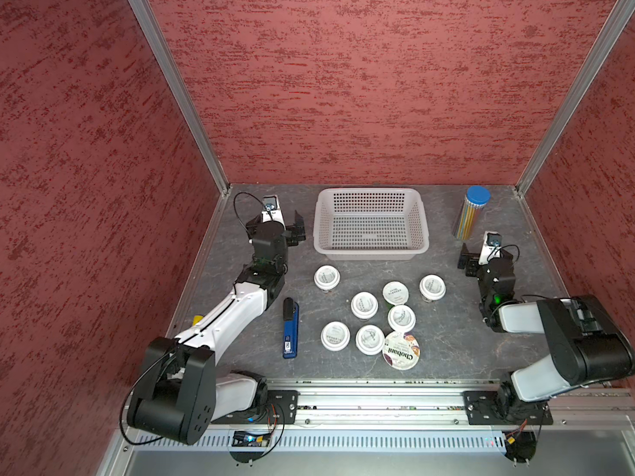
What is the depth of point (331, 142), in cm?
111.5
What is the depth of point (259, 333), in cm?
87.3
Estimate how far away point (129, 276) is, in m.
0.763
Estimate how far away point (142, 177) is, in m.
0.805
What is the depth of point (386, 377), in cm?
80.2
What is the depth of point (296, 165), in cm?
120.2
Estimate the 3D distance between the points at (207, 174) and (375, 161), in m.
0.638
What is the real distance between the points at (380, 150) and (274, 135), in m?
0.377
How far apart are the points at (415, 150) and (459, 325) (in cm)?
61.0
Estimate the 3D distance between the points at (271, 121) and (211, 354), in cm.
80.4
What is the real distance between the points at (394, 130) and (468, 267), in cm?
51.8
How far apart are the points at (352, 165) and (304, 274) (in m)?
0.461
